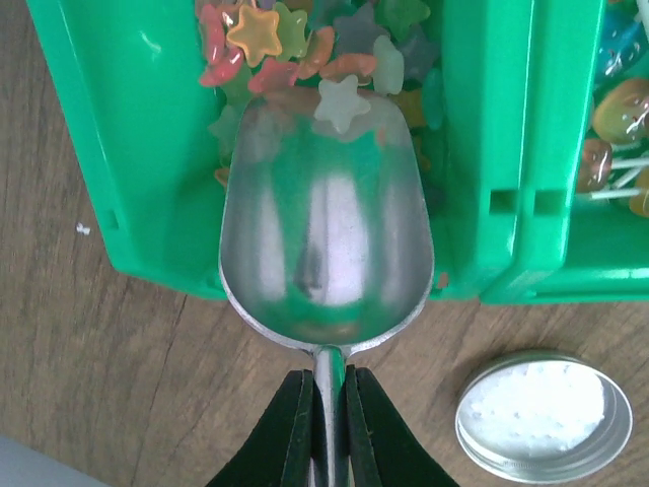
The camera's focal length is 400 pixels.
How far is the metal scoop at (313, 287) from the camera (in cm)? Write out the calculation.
Real size ≈ 5.2 cm
Endpoints: (224, 287), (430, 287)
Size in the image = 430 − 224 = 206 px
Depth = focal length × real size ÷ size in the image = 400 × 5.2 ÷ 206 = 10.1 cm
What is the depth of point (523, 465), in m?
0.227
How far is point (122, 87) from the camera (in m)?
0.118
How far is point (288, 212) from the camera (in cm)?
11.5
